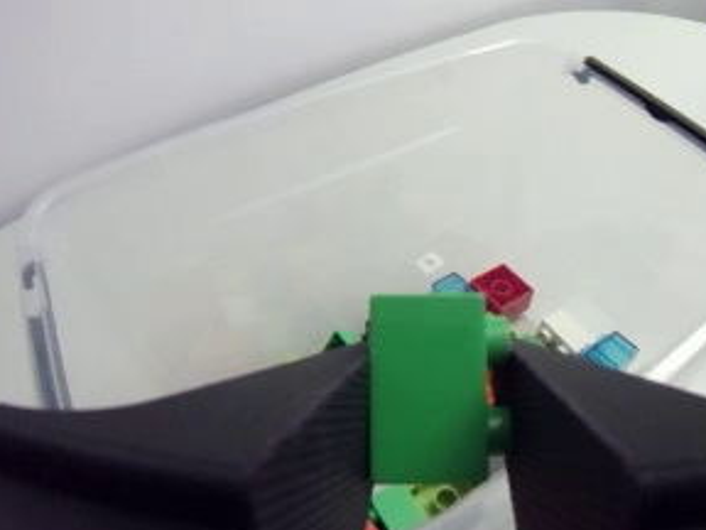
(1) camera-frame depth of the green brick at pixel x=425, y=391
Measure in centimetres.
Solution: 9.8 centimetres
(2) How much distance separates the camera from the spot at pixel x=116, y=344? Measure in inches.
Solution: 9.5 inches
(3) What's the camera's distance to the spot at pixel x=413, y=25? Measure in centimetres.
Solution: 62.8 centimetres
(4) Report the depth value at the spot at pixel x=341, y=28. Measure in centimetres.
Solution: 57.1 centimetres
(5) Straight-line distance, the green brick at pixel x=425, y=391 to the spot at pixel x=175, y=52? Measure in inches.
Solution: 18.7 inches
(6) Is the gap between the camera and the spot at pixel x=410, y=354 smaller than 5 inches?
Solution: Yep
